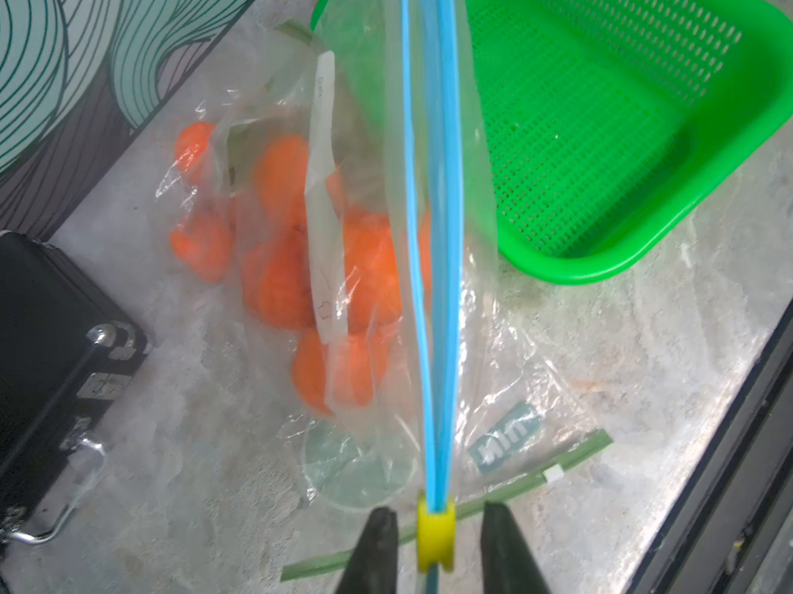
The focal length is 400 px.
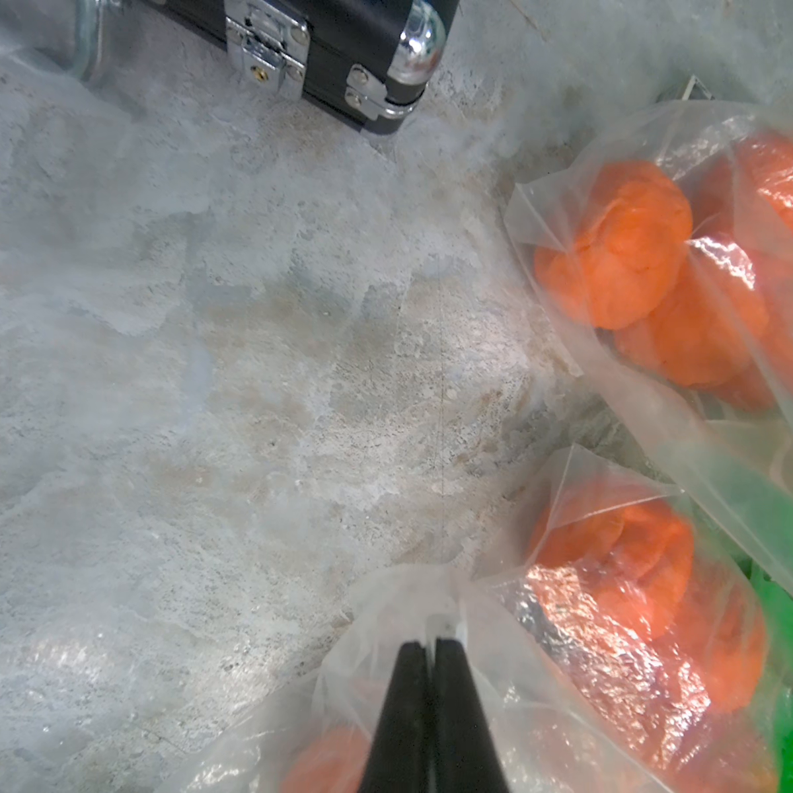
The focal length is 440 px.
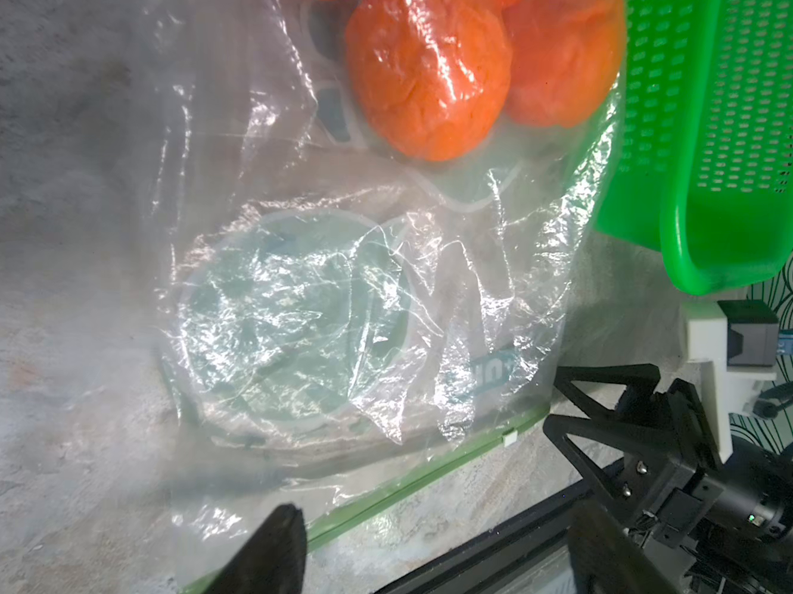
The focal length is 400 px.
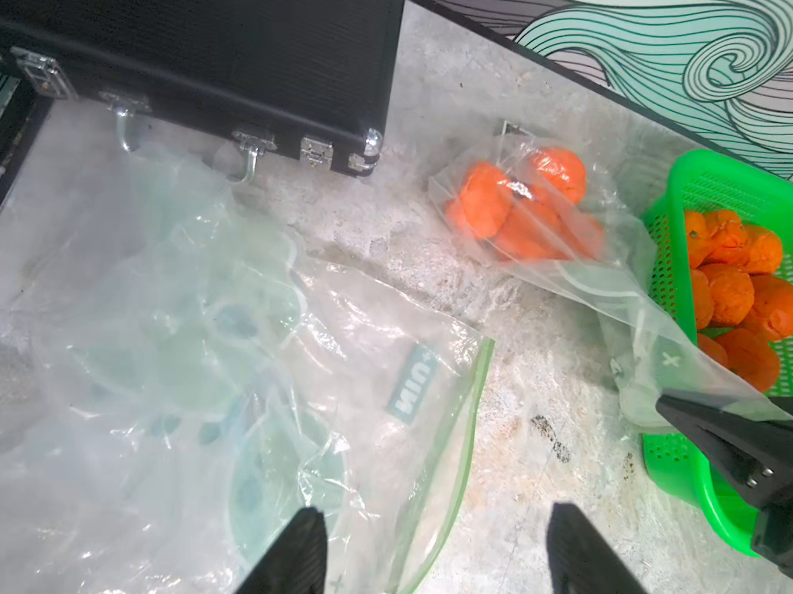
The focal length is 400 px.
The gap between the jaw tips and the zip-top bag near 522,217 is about 32.9 cm.
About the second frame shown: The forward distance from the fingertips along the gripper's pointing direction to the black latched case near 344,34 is 11.1 cm.
